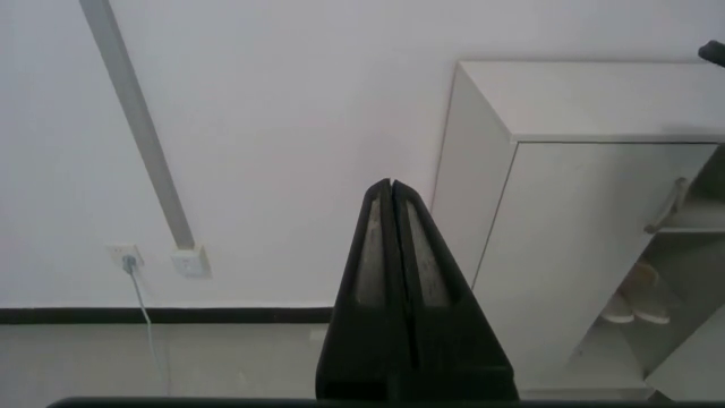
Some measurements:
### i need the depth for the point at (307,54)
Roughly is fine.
~56 centimetres

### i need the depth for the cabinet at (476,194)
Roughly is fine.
~49 centimetres

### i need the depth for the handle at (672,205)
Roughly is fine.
~44 centimetres

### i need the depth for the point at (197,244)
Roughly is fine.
~80 centimetres

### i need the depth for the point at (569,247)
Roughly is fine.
~48 centimetres

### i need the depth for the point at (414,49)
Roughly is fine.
~56 centimetres

